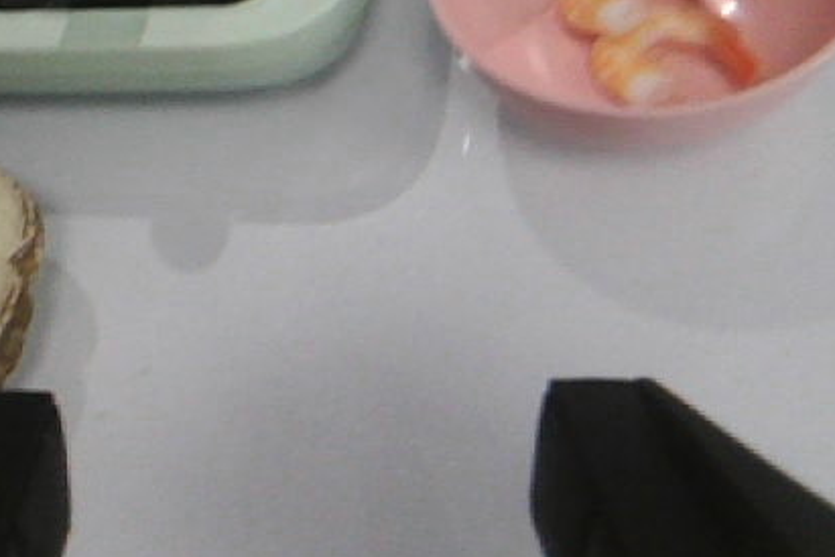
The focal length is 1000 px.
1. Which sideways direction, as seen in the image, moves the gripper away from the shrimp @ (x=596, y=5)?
left
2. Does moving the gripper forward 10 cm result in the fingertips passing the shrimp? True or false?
false
